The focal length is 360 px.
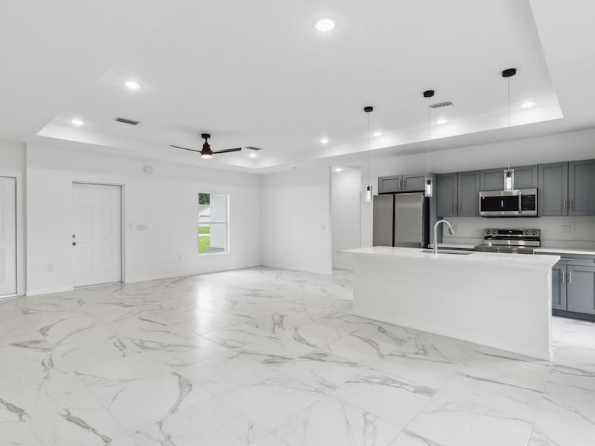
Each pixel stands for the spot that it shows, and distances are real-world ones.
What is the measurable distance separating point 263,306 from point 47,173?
4.27 metres

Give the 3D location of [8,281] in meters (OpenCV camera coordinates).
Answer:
(-4.58, 0.93, 5.76)

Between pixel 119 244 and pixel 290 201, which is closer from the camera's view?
pixel 119 244

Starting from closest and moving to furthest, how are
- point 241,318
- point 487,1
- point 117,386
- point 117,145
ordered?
point 487,1
point 117,386
point 241,318
point 117,145

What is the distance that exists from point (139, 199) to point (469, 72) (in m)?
6.24

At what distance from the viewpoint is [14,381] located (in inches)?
110

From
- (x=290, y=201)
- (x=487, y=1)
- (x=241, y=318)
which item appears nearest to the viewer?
(x=487, y=1)

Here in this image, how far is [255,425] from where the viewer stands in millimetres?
2169

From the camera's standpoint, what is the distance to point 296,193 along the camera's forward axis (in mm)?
8689

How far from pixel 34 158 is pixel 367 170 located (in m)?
5.77

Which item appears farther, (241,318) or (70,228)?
(70,228)

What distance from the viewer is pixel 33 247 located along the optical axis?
588 cm

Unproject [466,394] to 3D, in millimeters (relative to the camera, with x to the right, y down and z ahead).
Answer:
(1210, 1230, 2498)

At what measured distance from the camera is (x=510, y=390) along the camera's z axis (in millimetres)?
2558

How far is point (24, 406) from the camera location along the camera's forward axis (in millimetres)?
2423

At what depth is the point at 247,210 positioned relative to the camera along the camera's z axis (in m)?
9.21

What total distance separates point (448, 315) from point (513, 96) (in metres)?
2.59

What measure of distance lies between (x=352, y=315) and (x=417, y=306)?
0.93 metres

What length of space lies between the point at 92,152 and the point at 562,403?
7251 millimetres

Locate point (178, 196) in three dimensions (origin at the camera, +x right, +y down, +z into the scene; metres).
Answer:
(-2.59, -0.59, 7.83)

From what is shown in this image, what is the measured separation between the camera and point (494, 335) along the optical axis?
3446mm

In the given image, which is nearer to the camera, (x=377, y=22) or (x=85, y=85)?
(x=377, y=22)

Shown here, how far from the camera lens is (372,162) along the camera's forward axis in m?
6.93
